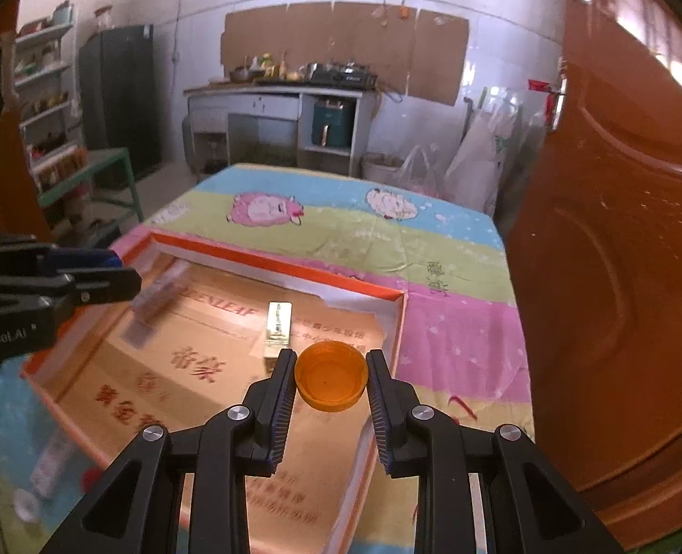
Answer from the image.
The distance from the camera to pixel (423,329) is 26.6 cm.
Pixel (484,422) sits 19.4 cm from the camera.
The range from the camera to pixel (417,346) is 24.9 cm.
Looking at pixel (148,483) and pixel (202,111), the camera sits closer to pixel (148,483).
